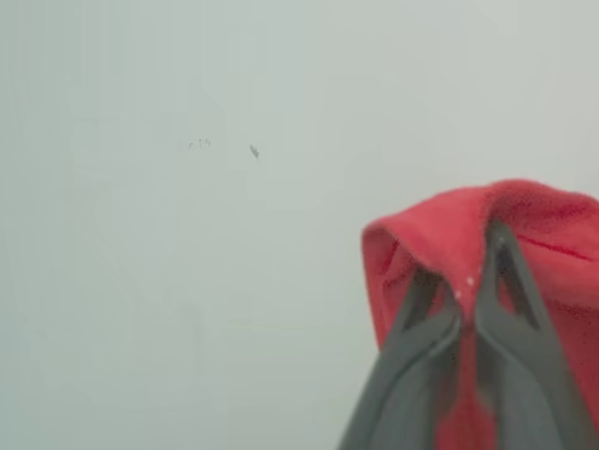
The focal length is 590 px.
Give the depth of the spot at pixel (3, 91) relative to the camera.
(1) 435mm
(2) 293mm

(1)

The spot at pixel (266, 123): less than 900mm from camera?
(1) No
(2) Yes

(2)

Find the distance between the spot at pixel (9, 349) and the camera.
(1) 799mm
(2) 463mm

(2)

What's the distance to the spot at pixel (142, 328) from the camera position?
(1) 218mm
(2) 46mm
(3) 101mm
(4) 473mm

(4)

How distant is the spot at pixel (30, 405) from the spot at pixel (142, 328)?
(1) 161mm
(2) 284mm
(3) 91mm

(3)

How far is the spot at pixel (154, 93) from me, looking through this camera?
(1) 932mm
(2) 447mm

(2)

